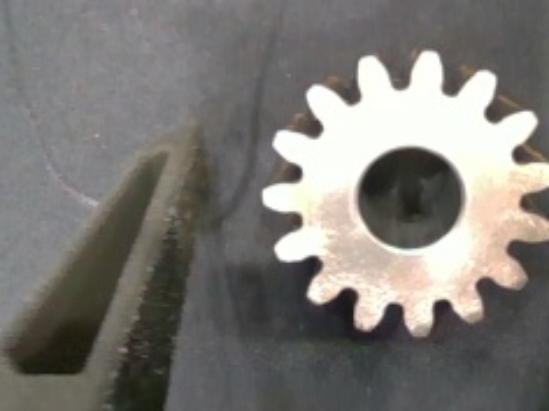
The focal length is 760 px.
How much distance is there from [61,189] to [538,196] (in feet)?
0.276

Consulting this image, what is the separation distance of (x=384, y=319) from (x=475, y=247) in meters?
0.035

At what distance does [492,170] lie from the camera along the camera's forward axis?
102mm

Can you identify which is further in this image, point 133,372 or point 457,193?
point 457,193

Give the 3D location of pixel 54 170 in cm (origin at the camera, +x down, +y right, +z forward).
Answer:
(-0.6, -3.9, 13.9)

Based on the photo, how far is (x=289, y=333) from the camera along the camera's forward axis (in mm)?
139

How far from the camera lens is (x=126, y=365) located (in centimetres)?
8.3

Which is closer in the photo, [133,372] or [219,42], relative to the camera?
[133,372]

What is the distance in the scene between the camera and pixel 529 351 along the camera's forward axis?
13.4cm

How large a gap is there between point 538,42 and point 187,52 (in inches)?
2.34

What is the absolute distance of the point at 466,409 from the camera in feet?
0.453

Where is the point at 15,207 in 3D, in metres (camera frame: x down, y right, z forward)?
(0.000, -0.046, 0.141)

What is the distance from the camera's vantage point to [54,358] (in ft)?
0.293

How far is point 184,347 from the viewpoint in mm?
143

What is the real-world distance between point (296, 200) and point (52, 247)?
2.14 inches

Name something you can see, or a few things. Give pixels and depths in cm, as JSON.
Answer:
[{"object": "smaller gear", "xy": [410, 196], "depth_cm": 12.5}]

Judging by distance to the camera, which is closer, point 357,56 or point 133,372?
point 133,372

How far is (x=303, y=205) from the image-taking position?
0.110 metres
